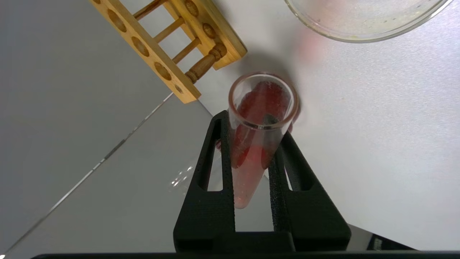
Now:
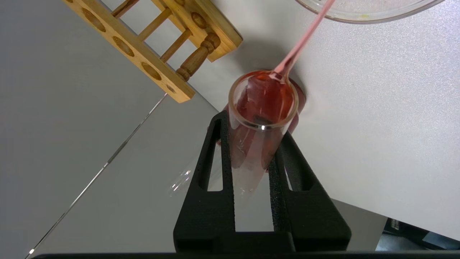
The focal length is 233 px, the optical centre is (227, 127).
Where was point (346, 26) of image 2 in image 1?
[339, 46]
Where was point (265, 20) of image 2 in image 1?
[269, 35]
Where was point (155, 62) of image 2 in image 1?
[168, 63]
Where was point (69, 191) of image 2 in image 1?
[63, 184]
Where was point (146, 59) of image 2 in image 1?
[160, 59]
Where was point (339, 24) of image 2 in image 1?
[333, 44]
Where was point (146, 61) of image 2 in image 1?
[159, 61]
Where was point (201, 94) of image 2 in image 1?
[201, 102]
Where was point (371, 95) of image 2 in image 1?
[358, 109]
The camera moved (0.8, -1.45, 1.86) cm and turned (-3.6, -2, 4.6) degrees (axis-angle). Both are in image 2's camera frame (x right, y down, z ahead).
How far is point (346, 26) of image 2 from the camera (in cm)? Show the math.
Match in image 1: (339, 46)
Lens distortion: small
Corrected for the turn = (339, 46) rotated by (3.6, 2, -4.6) degrees = (344, 18)
Shift in y = 18 − 26 = -8 px, too small to triangulate
Estimated depth ≈ 16.3 cm
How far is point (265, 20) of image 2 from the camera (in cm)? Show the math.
Match in image 1: (269, 35)
Lens distortion: small
Corrected for the turn = (269, 35) rotated by (3.6, 2, -4.6) degrees = (270, 13)
Shift in y = 13 − 20 = -7 px, too small to triangulate
Estimated depth ≈ 20.4 cm
